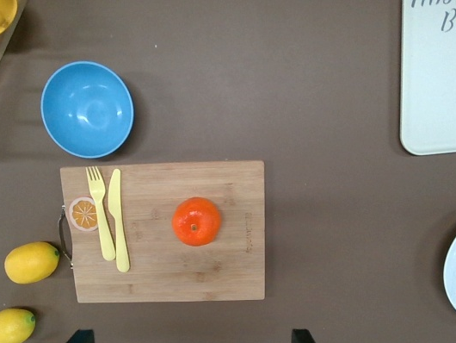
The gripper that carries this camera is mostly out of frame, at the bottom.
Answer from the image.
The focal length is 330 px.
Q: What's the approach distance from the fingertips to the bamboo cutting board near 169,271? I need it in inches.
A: 15.7
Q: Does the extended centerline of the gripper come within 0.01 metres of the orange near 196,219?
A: No.
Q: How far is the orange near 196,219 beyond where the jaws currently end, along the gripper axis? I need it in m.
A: 0.329
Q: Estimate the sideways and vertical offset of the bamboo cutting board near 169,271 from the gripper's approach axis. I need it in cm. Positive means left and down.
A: [+6.8, +7.6]
